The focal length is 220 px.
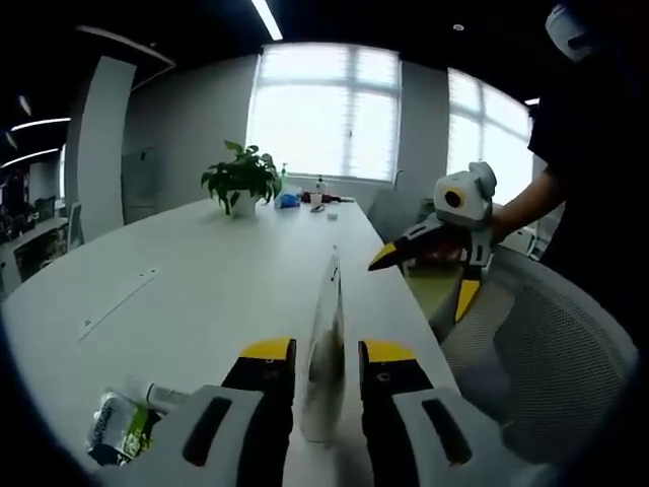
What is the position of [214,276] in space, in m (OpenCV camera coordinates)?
(-0.250, 0.073, 0.421)

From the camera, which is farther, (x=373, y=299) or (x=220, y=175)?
(x=220, y=175)

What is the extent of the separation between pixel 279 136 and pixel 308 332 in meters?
2.458

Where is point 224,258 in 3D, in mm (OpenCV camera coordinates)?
(-271, 39, 514)

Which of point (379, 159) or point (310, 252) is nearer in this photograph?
point (310, 252)

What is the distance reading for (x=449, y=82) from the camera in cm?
191.8

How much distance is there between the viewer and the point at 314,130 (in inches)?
88.05

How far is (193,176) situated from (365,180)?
219.1cm

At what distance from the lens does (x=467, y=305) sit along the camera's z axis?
171 mm

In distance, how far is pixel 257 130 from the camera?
2.223m

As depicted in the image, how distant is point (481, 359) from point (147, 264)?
736 millimetres

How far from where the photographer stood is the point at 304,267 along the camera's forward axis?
0.510 meters

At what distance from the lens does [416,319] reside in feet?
1.115

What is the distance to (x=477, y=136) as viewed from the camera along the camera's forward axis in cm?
213.6

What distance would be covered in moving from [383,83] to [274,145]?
1.557 metres

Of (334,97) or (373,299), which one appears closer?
(373,299)

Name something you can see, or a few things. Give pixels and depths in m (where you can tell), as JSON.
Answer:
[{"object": "grey mesh chair", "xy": [548, 345]}, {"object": "green-labelled pack", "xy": [117, 431]}, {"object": "small tube", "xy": [167, 396]}, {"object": "potted plant", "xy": [241, 178], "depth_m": 0.837}, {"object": "white tube", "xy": [322, 355]}, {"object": "white table", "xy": [203, 294], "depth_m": 0.351}]

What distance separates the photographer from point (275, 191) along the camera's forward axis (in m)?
1.027
